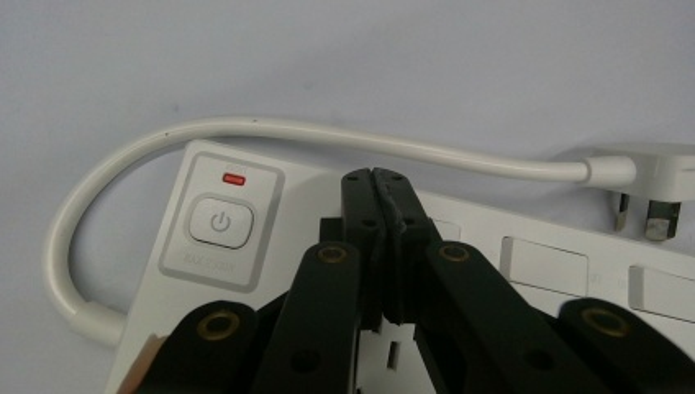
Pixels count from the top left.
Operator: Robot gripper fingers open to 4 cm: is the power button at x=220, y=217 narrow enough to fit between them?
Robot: yes
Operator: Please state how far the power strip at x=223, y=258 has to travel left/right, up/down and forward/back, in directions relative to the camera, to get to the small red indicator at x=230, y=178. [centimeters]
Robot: right by 0.0, up by 2.4, forward by 0.5
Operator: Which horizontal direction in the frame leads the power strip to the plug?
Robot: right
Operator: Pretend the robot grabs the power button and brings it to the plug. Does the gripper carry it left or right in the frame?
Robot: right
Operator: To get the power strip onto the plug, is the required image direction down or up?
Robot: up
